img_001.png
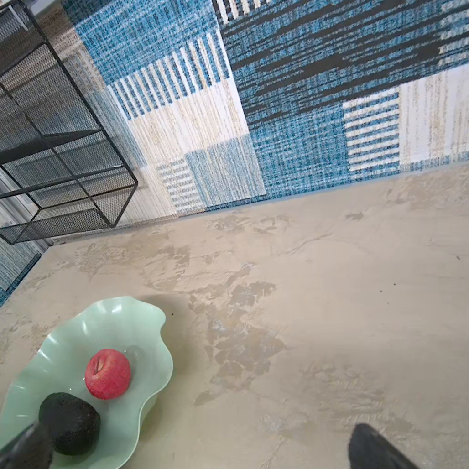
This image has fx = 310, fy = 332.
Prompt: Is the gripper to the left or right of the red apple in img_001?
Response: Right.

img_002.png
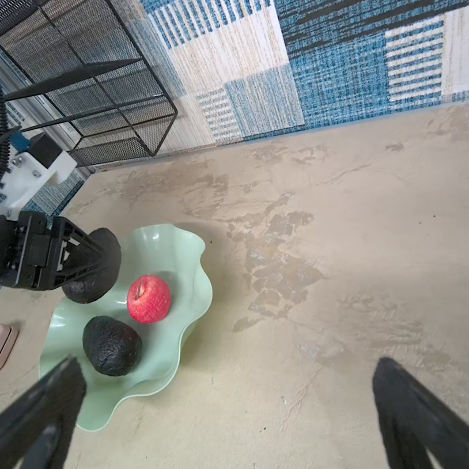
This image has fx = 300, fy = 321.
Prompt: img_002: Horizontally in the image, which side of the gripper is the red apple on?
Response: Left.

